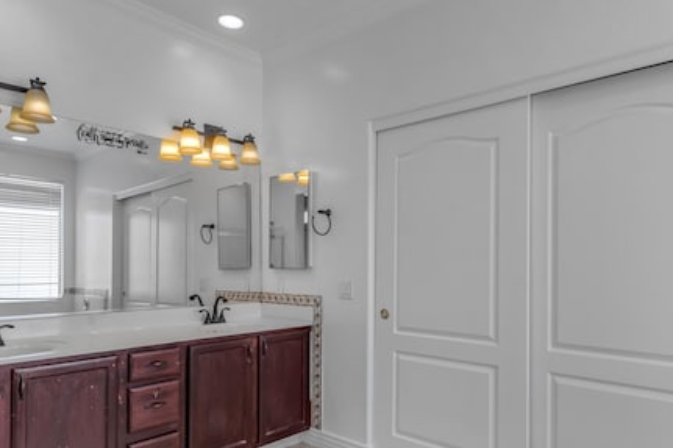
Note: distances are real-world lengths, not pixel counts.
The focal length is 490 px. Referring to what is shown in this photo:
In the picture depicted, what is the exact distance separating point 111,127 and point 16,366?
150 cm

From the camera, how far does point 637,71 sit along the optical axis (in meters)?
2.16

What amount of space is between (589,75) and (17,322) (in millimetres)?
3068

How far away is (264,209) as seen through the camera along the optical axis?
12.2 feet

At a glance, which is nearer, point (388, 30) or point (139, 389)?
point (139, 389)

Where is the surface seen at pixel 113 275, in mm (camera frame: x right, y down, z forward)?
(-1335, 316, 2963)

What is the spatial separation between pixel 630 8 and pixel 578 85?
35cm

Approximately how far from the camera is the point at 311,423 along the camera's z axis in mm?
3319

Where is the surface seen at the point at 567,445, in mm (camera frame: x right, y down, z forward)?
(1103, 1059, 2242)

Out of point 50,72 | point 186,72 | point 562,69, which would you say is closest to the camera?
point 562,69

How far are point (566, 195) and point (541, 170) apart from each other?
0.58ft

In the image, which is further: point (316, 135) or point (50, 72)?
point (316, 135)

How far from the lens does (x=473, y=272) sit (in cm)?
261

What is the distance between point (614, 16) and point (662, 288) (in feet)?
3.94

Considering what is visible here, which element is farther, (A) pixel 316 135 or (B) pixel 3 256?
(A) pixel 316 135

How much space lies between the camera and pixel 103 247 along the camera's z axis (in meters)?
2.93

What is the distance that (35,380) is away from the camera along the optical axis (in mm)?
2134

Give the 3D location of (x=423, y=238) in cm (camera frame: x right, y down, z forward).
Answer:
(51, 9, 285)

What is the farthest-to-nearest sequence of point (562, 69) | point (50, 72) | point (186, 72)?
point (186, 72)
point (50, 72)
point (562, 69)

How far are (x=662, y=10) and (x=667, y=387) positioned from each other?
157 cm

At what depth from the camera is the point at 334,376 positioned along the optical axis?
3.23 m

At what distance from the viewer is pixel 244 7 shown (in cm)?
314

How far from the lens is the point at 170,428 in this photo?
102 inches
